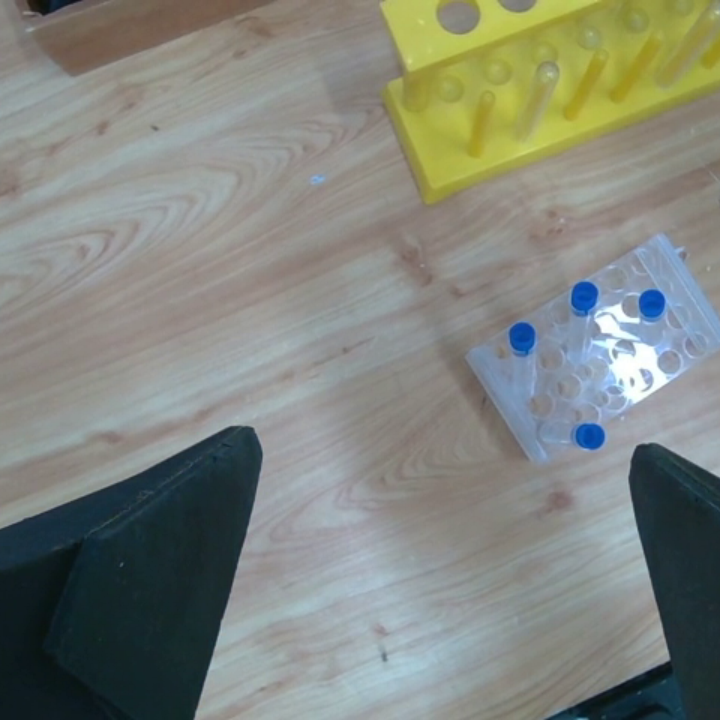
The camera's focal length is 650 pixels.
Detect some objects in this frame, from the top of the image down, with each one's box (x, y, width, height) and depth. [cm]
- yellow peg: [610, 33, 53, 69]; 34.7 cm
- yellow peg: [518, 62, 42, 79]; 32.2 cm
- yellow peg: [402, 76, 27, 36]; 37.1 cm
- yellow peg: [468, 90, 28, 68]; 32.7 cm
- clear test tube: [567, 280, 31, 84]; 32.0 cm
- clear test tube: [626, 288, 42, 57]; 32.7 cm
- clear test tube: [508, 321, 29, 81]; 31.7 cm
- clear test tube: [538, 422, 68, 30]; 31.7 cm

